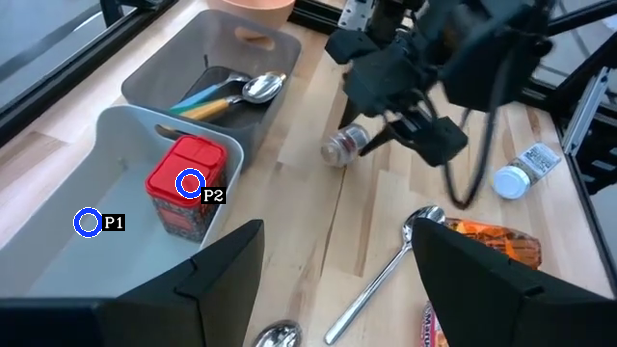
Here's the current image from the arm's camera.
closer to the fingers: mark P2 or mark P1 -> mark P2
